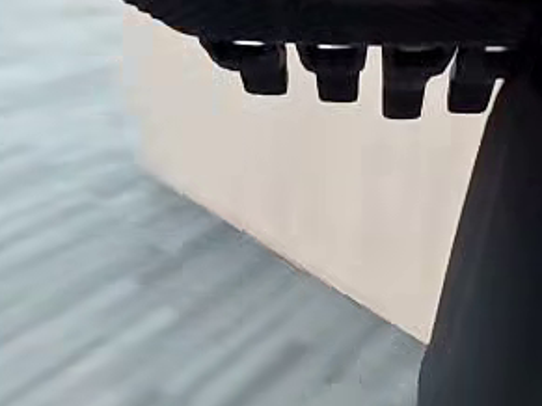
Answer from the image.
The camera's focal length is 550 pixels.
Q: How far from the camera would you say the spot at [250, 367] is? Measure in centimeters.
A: 88.6 centimeters
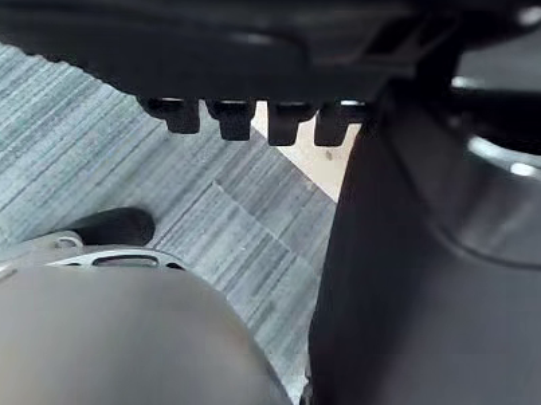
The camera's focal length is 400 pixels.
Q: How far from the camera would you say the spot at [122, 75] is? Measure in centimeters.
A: 6.2 centimeters
